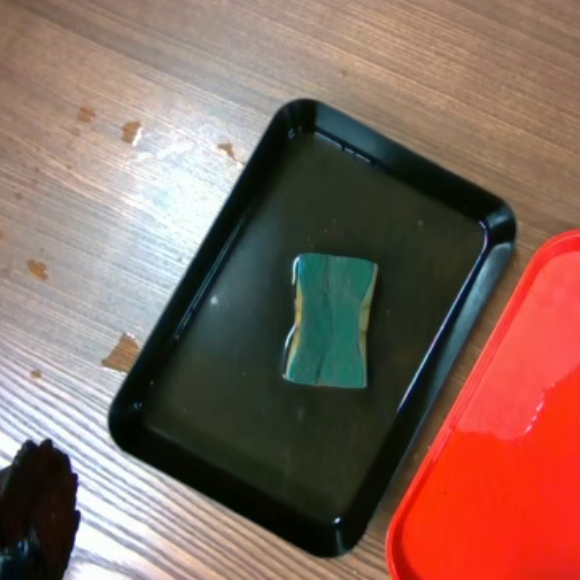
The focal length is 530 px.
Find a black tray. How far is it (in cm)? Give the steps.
Pixel: (285, 448)
Edge pixels: (219, 500), (410, 153)
Size in the image = √((410 - 219)² + (500 - 153)²) = 396 px
Real size ≈ 28.3 cm
Distance from the camera = focal length · real size / size in the image = 530 · 28.3 / 396 = 37.9 cm
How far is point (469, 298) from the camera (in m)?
0.389
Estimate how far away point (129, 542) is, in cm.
37.6
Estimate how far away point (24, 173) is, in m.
0.393
